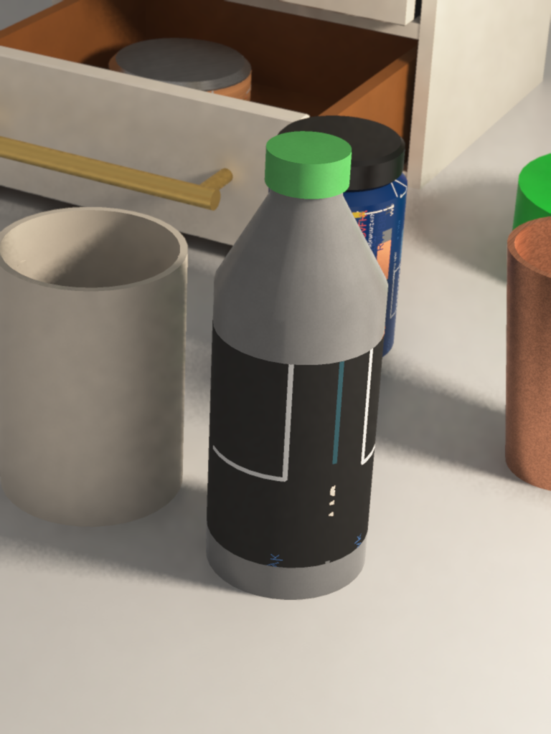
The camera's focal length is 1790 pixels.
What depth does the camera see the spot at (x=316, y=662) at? 650 mm
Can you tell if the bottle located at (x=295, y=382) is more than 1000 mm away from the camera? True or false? False
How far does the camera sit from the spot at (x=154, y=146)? 925 mm
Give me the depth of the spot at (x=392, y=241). 811 mm
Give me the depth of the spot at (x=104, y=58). 1118 mm
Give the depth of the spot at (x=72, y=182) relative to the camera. 960 mm
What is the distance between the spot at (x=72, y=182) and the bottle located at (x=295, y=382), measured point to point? 360 mm
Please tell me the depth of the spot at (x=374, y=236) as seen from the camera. 800 mm
